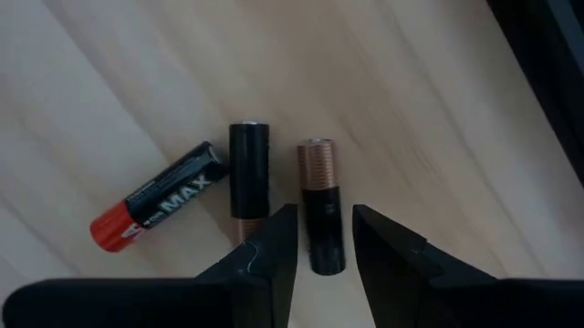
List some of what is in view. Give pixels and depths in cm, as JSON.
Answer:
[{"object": "black battery", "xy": [248, 173], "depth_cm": 10.2}, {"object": "copper-and-black battery", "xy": [318, 205], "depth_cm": 10.9}, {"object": "red-and-black battery", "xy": [161, 209], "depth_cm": 10.1}]

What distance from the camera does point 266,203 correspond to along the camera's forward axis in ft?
0.349

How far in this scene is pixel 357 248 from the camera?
3.80 inches

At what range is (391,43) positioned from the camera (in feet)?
0.368

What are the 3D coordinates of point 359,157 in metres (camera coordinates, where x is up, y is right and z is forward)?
(0.004, 0.026, 0.117)

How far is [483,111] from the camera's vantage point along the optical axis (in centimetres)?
11.9

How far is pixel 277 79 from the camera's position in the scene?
0.362ft

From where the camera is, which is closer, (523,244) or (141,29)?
(141,29)

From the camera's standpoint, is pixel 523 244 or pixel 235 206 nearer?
pixel 235 206

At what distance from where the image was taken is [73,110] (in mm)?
105

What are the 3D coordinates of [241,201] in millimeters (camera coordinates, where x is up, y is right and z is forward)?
(-12, -18, 102)

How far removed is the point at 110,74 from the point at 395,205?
4.68 inches

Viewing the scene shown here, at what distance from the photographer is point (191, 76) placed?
0.107 m

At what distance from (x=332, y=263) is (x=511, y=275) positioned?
3.34 inches

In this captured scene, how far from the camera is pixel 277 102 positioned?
0.111 m

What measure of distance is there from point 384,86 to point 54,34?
0.392ft

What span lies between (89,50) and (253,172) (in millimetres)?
72
